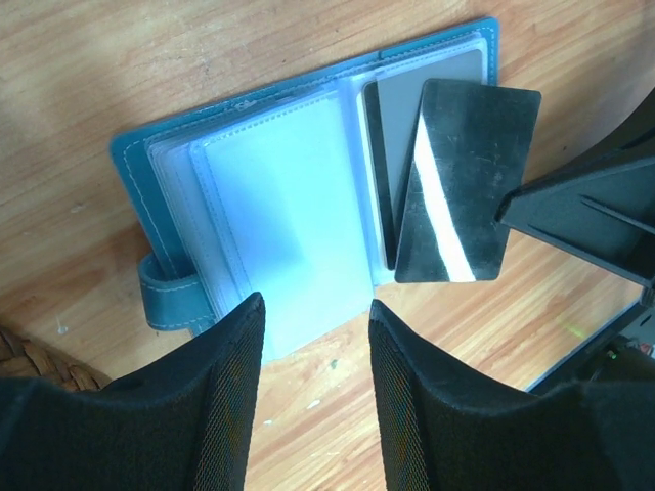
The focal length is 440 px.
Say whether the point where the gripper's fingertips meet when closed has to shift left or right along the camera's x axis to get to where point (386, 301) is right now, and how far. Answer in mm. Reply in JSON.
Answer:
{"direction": "right", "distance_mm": 35}

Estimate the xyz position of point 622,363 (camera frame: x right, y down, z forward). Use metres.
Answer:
(0.240, 0.096, 0.361)

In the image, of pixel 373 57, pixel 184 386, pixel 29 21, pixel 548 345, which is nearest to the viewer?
pixel 184 386

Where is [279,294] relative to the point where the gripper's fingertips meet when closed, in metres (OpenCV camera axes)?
(-0.014, -0.001, 0.019)

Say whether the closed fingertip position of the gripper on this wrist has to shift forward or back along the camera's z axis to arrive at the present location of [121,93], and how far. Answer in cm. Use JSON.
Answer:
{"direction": "back", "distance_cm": 1.9}

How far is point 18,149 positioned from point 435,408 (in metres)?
0.130

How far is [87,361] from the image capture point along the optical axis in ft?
0.522

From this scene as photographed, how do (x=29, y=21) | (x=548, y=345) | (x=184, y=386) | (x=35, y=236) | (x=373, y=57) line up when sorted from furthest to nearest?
(x=548, y=345)
(x=373, y=57)
(x=35, y=236)
(x=29, y=21)
(x=184, y=386)

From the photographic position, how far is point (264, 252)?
6.18 inches

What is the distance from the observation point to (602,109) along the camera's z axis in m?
0.251

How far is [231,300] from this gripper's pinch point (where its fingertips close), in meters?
0.031

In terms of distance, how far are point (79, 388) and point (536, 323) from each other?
28.8cm

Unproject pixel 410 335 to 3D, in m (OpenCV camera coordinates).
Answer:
(0.020, 0.021, 0.106)

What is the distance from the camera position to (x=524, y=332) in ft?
1.023

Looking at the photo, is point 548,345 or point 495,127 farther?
point 548,345

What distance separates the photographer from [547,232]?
0.201m

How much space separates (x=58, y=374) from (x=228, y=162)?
0.292ft

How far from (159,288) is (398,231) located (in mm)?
103

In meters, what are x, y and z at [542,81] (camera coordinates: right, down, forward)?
(0.105, -0.080, 0.218)

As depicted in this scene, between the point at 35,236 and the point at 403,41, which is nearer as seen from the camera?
the point at 35,236

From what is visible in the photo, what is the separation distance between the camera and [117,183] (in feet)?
0.458

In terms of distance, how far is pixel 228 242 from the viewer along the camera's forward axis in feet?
0.488

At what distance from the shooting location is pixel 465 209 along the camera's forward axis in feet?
0.643

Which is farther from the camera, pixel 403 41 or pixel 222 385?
pixel 403 41

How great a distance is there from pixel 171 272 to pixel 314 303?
5.8cm

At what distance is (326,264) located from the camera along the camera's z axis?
175 mm
